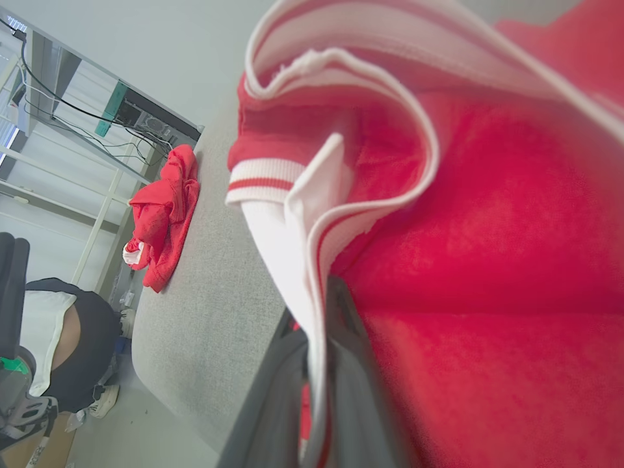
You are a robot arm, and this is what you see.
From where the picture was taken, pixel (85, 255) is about 76.5 inches away.
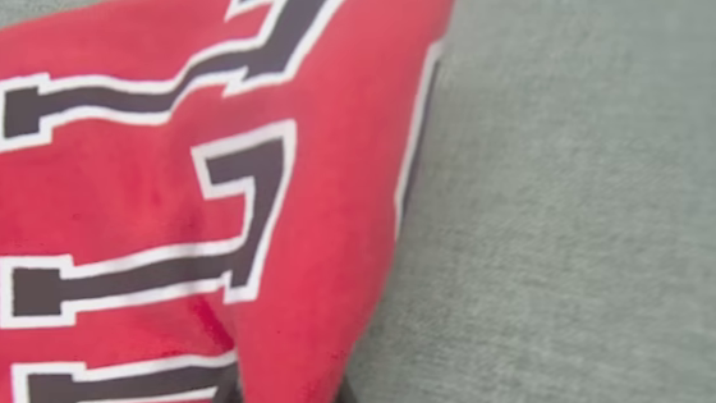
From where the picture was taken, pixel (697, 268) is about 4.0 inches away.
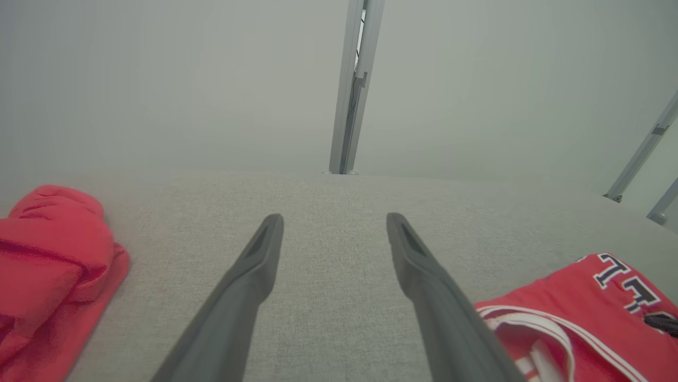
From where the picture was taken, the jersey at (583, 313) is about 7.4 inches away.
